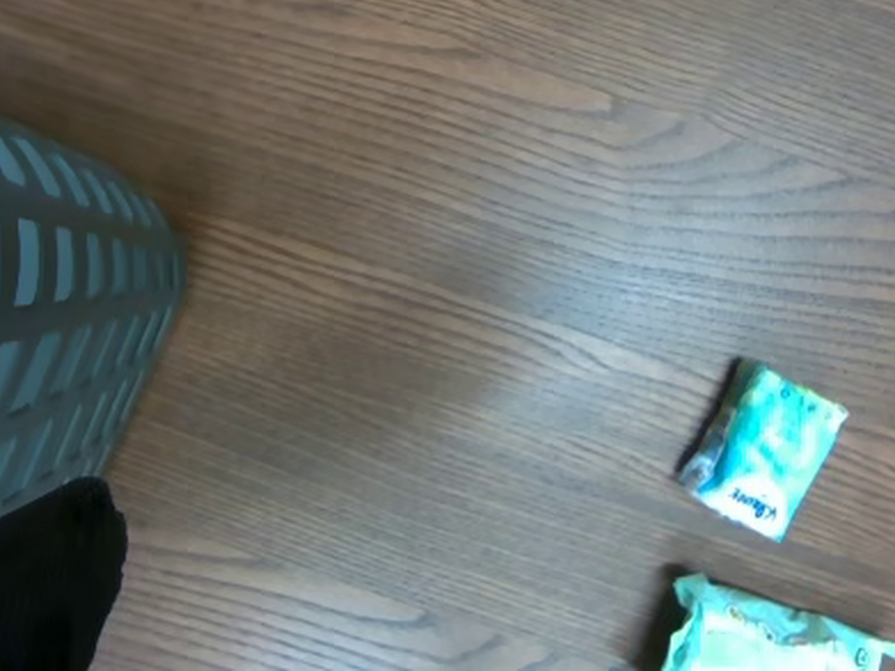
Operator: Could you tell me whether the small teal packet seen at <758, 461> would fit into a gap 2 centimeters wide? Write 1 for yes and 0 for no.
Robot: 0
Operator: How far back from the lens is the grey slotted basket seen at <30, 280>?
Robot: 20.8 centimeters.
